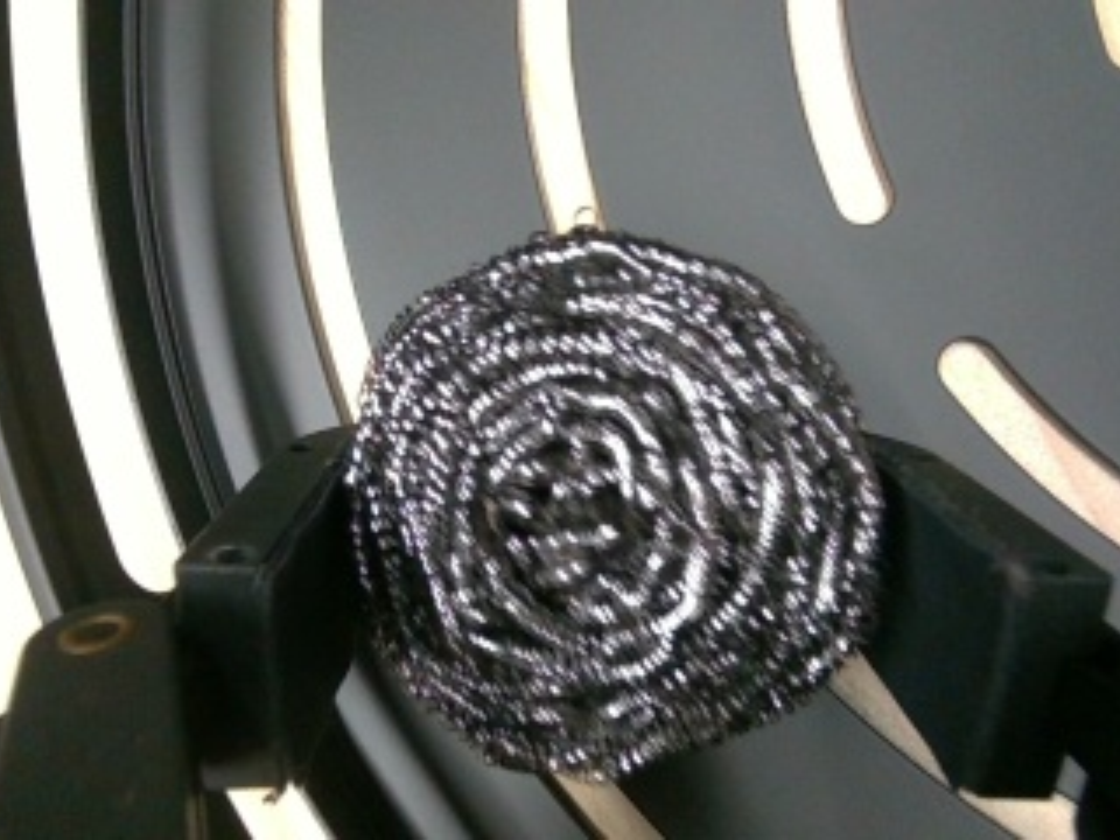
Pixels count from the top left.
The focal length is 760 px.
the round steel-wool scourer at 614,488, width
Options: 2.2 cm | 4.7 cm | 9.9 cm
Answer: 4.7 cm
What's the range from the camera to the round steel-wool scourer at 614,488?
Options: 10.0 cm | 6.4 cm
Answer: 6.4 cm
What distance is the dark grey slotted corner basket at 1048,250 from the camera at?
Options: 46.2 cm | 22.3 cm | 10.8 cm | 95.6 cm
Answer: 10.8 cm
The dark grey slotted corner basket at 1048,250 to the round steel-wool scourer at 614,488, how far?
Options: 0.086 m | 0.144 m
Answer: 0.086 m
